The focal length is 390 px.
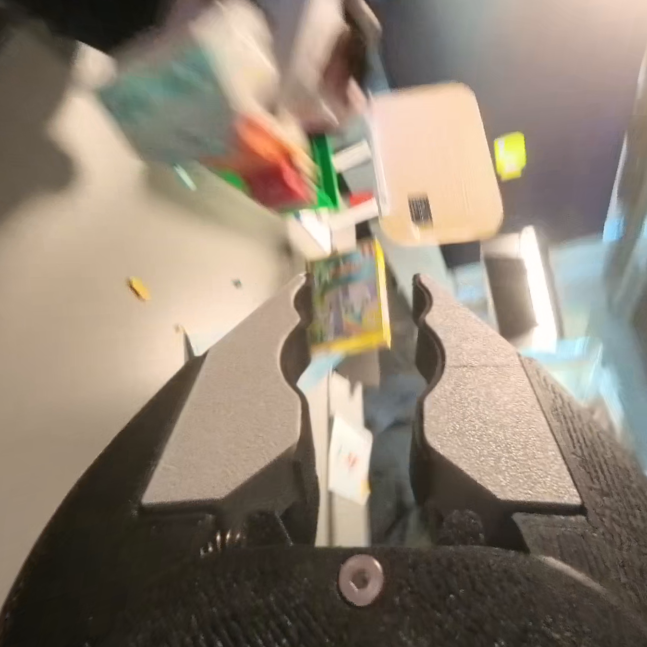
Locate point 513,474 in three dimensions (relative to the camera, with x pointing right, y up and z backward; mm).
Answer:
(34, -26, -65)

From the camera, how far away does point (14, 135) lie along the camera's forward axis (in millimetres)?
313

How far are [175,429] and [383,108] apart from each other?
2.861 ft

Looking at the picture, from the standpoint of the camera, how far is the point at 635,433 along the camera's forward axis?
4.113 m

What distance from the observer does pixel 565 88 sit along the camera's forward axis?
57.48 inches

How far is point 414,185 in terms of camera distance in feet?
2.414

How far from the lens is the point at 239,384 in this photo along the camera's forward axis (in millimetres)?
89

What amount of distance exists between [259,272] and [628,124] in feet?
6.372

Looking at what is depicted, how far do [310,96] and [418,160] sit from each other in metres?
0.667

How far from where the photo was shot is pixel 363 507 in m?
0.762

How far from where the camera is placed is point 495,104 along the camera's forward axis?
1.549 meters

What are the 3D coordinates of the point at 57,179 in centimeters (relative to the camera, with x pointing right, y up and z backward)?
(-21.1, 11.8, -33.7)

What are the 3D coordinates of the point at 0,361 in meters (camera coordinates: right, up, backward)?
(-0.207, -0.023, -0.279)

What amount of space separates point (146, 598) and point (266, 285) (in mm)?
558

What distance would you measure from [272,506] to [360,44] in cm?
20.4

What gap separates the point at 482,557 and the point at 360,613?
0.018m

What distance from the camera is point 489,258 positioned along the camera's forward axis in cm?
67.5

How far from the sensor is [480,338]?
96mm
